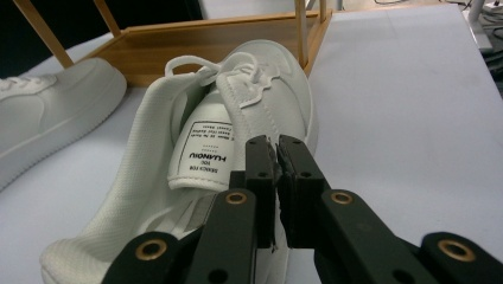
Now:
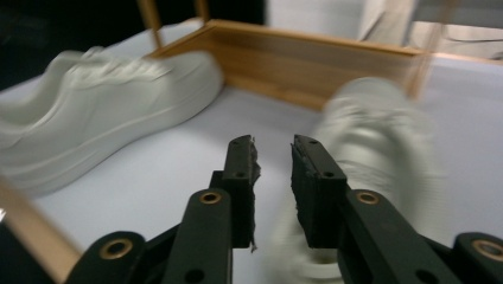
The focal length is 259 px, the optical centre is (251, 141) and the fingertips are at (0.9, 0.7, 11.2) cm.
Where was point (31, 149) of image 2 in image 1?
out of view
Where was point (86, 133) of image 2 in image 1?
out of view
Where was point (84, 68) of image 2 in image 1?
out of view
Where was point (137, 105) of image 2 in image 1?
[21, 124]
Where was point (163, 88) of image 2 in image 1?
[49, 100]
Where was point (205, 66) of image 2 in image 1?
[99, 70]
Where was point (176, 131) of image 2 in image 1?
[82, 143]
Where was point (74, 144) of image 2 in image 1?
out of view
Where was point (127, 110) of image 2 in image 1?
[12, 131]
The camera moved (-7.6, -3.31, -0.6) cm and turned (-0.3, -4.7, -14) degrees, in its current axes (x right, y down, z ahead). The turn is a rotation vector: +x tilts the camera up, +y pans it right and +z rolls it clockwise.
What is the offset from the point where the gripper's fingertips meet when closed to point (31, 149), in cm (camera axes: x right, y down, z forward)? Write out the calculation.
In image 1: out of view, so can't triangulate
Depth by eye ≈ 24.1 cm
Right of the camera ≈ -20.7 cm
Down from the camera ≈ 0.8 cm
From the fingertips = (right, down, depth) − fingertips = (-20.7, 0.8, 24.1) − (0.9, 0.7, 11.2) = (-21.6, 0.1, 12.9) cm
If I closed now, would that point be between the fingertips? no
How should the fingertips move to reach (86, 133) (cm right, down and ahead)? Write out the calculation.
In image 1: out of view, so can't triangulate
Depth by eye ≈ 26.9 cm
Right of the camera ≈ -17.3 cm
Down from the camera ≈ -0.9 cm
From the fingertips = (right, down, depth) − fingertips = (-17.3, -0.9, 26.9) − (0.9, 0.7, 11.2) = (-18.2, -1.6, 15.7) cm
If I closed now, would that point be between the fingertips? no
